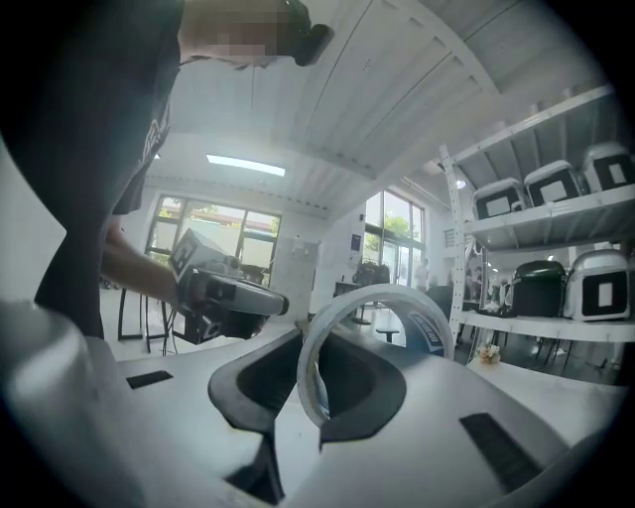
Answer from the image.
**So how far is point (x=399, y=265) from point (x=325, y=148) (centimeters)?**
Estimated: 392.6 cm.

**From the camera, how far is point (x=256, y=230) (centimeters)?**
About 348.3 cm from the camera.

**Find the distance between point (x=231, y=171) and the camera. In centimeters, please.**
Close to 241.9 cm.

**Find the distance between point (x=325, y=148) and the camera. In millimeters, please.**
1863 mm, roughly.

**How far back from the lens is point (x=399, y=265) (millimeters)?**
I'd estimate 4373 mm.

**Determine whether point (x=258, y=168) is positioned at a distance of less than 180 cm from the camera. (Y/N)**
N

